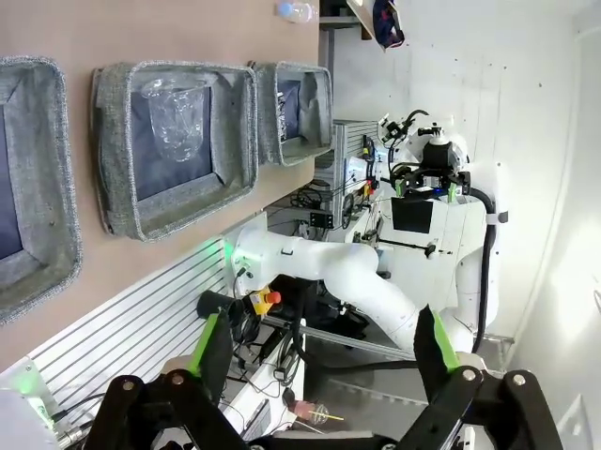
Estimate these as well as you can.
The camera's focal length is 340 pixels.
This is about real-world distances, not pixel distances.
The distance of the spot at pixel (572,110) from the spot at pixel (446,73) is about one hundred forty centimetres.
Between the spot at pixel (37,262) and the spot at pixel (555,343), the one more in the foreground is the spot at pixel (37,262).
The spot at pixel (192,424) appears at a camera distance of eight centimetres.
